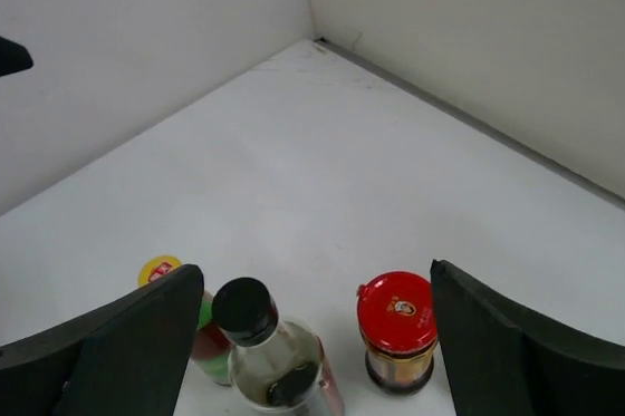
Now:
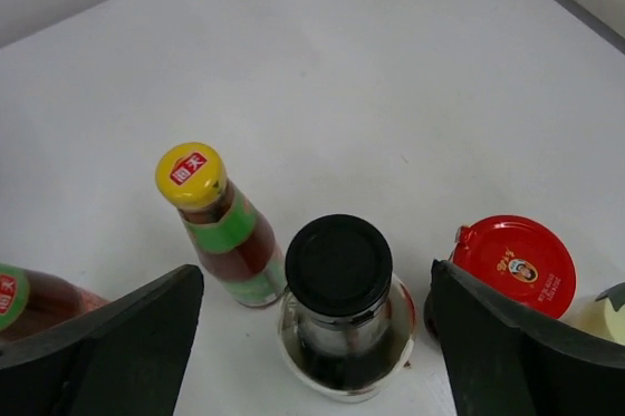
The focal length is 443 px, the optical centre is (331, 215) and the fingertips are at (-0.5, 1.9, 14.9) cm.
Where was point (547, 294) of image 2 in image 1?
[423, 322]
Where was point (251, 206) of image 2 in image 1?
[211, 297]
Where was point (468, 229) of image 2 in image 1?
[364, 286]
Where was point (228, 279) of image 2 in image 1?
[202, 358]
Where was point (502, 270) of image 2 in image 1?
[391, 310]
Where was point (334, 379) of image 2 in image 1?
[275, 400]
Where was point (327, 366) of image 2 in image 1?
[269, 391]
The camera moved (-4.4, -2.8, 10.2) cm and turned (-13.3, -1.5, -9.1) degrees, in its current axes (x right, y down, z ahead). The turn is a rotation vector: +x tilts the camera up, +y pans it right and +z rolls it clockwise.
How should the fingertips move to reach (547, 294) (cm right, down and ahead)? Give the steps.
Same point in image 1: (423, 322)
Lens distortion: small
With the camera's turn undone = (423, 322) rotated by (13.3, 1.5, 9.1) degrees = (422, 231)
Parallax in x = 422 − 547 = -125 px
Pixels from centre = 422 − 331 = 91 px
Depth = (focal length × move right − pixels from centre × move ahead) / parallax = (443 × (-4.4) − 91 × 10.2) / (-125) = (-1949.2 − 928.2) / (-125) = -2877.4 / (-125) = 23.0 cm
Right of the camera = (x − centre x) × depth / focal length = (547 − 331) × 23.0 / 443 = 11.2 cm
Down from the camera = (y − centre y) × depth / focal length = (294 − 215) × 23.0 / 443 = 4.1 cm
Offset = (right, down, depth) − fingertips = (11.2, 4.1, 23.0) − (-0.5, 1.9, 14.9) = (11.7, 2.2, 8.1) cm
Between the fingers? no
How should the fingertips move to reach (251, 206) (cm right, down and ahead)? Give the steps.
Same point in image 1: (211, 297)
Lens distortion: small
With the camera's turn undone = (211, 297) rotated by (13.3, 1.5, 9.1) degrees = (221, 175)
Parallax in y = 175 − 206 = -31 px
Pixels from centre = 175 − 215 = -40 px
Depth = (focal length × move down − pixels from centre × move ahead) / parallax = (443 × (-2.8) − (-40) × 10.2) / (-31) = (-1240.4 − (-408)) / (-31) = -832.4 / (-31) = 26.9 cm
Right of the camera = (x − centre x) × depth / focal length = (251 − 331) × 26.9 / 443 = -4.9 cm
Down from the camera = (y − centre y) × depth / focal length = (206 − 215) × 26.9 / 443 = -0.5 cm
Offset = (right, down, depth) − fingertips = (-4.9, -0.5, 26.9) − (-0.5, 1.9, 14.9) = (-4.4, -2.4, 12.0) cm
Between the fingers? no
